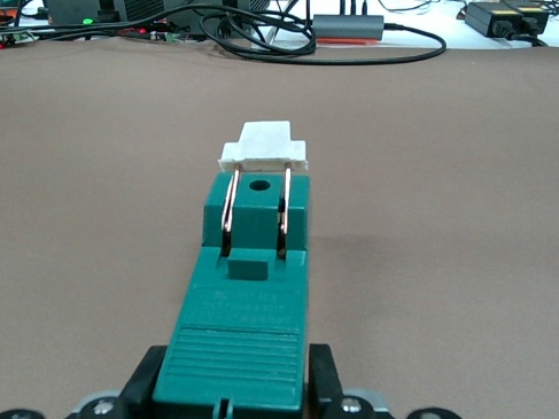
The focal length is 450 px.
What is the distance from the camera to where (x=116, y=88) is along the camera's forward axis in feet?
1.449

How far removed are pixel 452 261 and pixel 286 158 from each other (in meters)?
0.099

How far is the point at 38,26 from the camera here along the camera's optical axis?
0.615m

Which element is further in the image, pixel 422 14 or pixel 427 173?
pixel 422 14

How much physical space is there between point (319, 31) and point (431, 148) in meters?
0.328

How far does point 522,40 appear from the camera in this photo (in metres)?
0.578

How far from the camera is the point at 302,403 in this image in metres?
0.125

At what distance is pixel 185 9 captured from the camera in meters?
0.551

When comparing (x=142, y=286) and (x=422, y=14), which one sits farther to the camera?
(x=422, y=14)

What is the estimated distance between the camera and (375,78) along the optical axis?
0.458 metres

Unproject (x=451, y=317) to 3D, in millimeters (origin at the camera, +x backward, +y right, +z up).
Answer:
(-189, 74, -46)

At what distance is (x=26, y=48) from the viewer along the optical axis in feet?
1.913

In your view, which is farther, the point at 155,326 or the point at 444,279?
the point at 444,279

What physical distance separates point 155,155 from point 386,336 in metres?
0.211

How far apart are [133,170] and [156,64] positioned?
255mm

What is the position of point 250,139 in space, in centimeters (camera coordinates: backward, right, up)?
(-20.5, -1.3, 3.2)

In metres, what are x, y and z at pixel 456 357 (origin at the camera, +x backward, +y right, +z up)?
(-0.171, 0.069, -0.058)

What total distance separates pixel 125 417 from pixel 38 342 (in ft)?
0.298

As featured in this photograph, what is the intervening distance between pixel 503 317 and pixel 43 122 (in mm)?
368

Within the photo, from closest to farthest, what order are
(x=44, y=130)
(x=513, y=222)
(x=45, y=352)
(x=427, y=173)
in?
1. (x=45, y=352)
2. (x=513, y=222)
3. (x=427, y=173)
4. (x=44, y=130)

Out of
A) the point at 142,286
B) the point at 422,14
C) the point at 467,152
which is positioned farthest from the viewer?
the point at 422,14

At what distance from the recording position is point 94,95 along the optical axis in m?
0.426

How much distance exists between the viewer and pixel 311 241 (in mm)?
234
